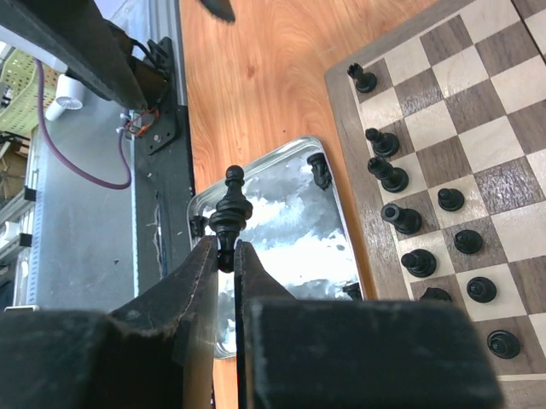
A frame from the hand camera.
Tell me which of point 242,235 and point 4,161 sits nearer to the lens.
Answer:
Point 242,235
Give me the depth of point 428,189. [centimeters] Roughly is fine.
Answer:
27 centimeters
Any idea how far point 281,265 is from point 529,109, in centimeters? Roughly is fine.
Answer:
23 centimeters
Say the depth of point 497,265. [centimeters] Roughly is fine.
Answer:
24 centimeters
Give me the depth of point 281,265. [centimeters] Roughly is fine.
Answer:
36 centimeters
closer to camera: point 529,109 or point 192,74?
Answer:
Point 529,109
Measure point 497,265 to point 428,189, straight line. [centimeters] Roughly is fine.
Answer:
7 centimeters
